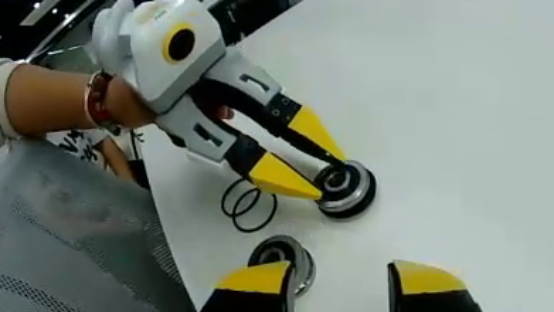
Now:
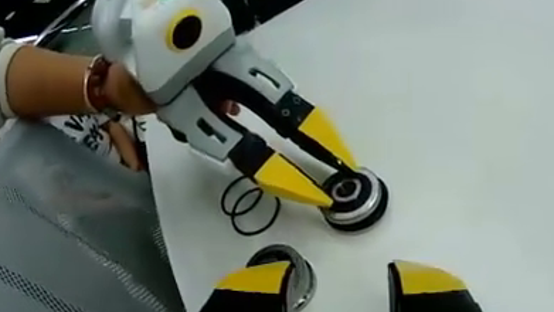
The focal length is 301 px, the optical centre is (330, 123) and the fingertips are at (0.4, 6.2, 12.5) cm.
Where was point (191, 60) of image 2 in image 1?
[187, 70]
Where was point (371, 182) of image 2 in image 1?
[360, 172]
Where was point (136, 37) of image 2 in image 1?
[135, 52]
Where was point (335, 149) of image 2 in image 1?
[323, 143]
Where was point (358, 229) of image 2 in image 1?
[349, 215]
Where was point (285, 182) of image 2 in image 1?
[278, 178]
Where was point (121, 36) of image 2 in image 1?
[120, 51]
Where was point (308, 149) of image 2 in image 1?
[298, 145]
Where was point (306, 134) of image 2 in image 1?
[296, 130]
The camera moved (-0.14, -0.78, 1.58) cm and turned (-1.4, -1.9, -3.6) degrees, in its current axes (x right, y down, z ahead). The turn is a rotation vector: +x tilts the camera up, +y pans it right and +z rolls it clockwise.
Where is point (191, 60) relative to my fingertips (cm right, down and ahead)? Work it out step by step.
Match in image 1: (187, 70)
Lens distortion: too large to triangulate
Depth ≈ 17.6 cm
Right of the camera ≈ -9.0 cm
Down from the camera ≈ -4.1 cm
From the fingertips = (right, down, depth) - fingertips = (-9.0, -4.1, 17.6) - (0.4, 6.2, 12.5) = (-9.4, -10.3, 5.1) cm
Between the fingers? no
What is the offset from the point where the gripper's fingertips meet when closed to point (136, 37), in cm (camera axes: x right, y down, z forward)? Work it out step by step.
Match in image 1: (135, 52)
Lens distortion: large, but it mostly cancels out here
With the camera's turn undone = (135, 52) rotated by (1.4, 1.9, 3.6) degrees = (153, 34)
Disparity in x = 153 - 136 = 17 px
Pixels from centre = 153 - 330 = -177 px
Depth = (focal length * move right - pixels from centre * move ahead) / disparity = (301 * (-0.14) - (-177) * 1.58) / 17 = (-42.14 - (-279.66)) / 17 = 237.52 / 17 = 14.0 cm
Right of the camera ≈ -11.0 cm
Down from the camera ≈ -4.9 cm
From the fingertips = (right, down, depth) - fingertips = (-11.0, -4.9, 14.0) - (0.4, 6.2, 12.5) = (-11.4, -11.1, 1.5) cm
Between the fingers? no
